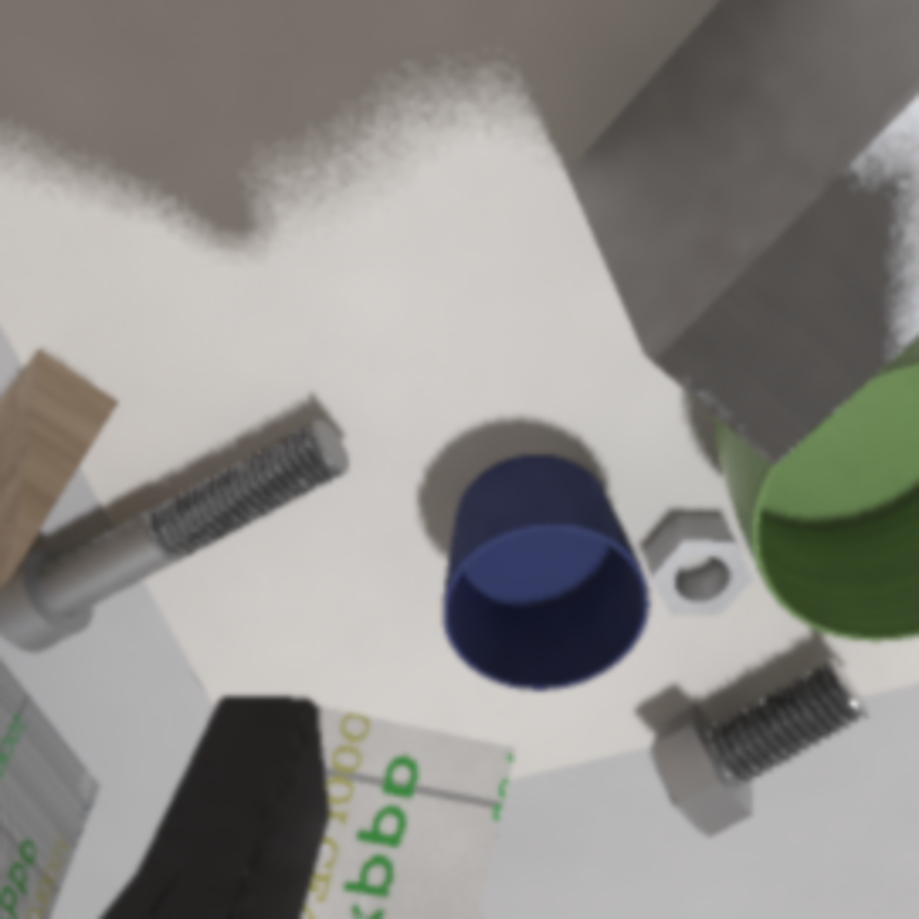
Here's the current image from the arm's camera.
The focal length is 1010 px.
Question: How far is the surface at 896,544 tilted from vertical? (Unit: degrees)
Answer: 5

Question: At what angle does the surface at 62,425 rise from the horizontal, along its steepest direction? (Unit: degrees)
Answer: 90

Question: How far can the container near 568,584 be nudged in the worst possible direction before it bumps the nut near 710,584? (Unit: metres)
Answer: 0.008

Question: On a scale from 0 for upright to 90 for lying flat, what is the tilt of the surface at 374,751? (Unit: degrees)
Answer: 52

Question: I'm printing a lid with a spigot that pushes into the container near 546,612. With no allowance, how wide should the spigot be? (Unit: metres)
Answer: 0.037

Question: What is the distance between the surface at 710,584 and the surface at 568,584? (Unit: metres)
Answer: 0.032

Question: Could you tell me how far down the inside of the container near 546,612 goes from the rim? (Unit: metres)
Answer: 0.023

